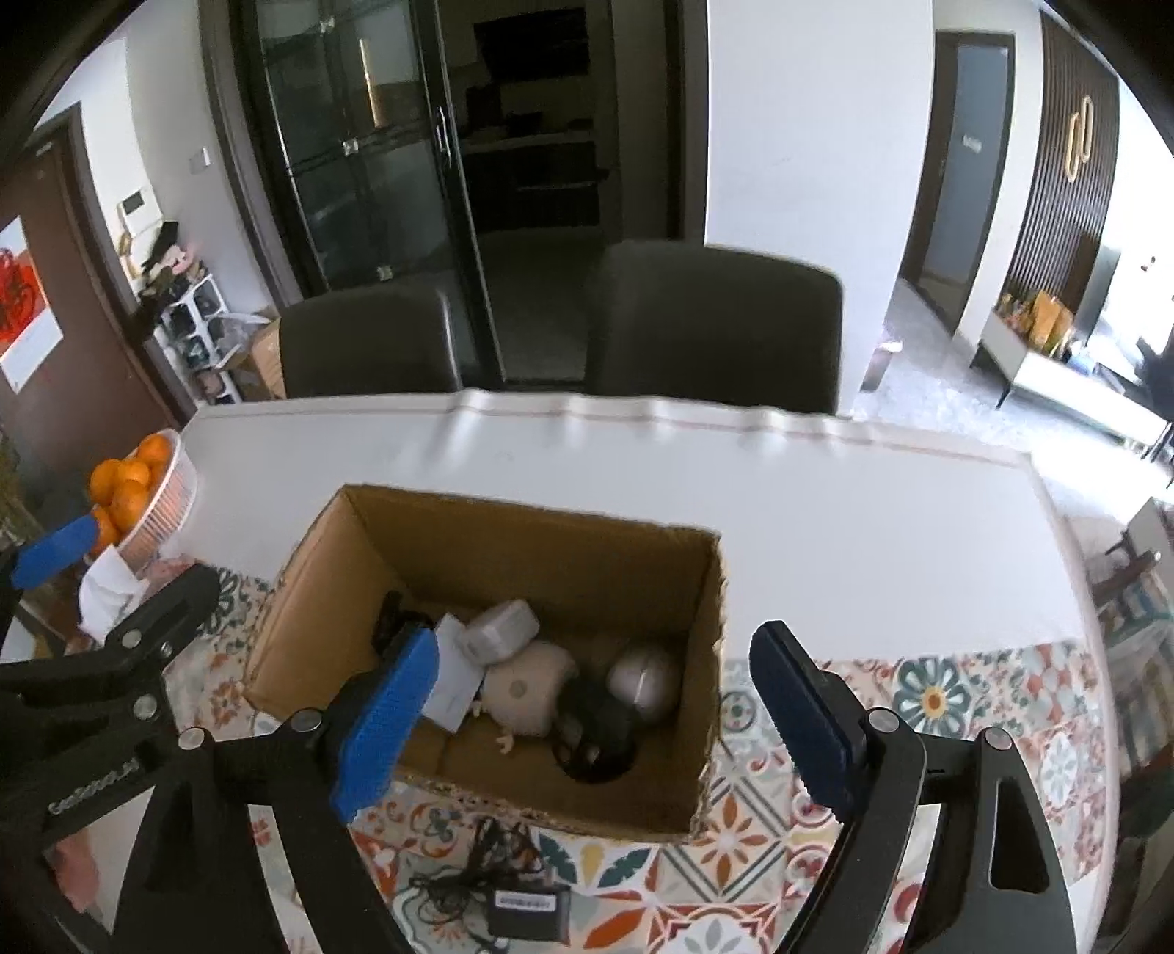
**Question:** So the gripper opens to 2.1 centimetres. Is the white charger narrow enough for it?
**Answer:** No.

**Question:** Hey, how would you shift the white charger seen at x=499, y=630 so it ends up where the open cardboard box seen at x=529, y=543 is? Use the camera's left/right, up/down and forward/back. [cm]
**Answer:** 2.8 centimetres to the right / 6.4 centimetres up / 4.5 centimetres back.

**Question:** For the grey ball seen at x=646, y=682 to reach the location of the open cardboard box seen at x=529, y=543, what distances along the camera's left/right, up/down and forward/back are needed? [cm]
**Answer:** 7.2 centimetres to the left / 9.7 centimetres up / 3.1 centimetres back.

